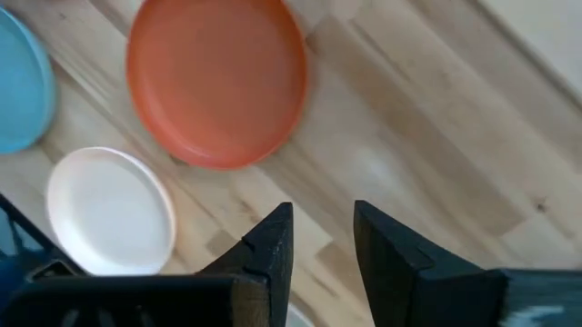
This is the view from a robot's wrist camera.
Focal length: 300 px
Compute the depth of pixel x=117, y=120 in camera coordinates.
36.5cm.
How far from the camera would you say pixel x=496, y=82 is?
27.5cm.
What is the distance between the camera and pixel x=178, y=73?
32.4cm.
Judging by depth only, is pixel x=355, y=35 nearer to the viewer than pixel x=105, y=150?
Yes.
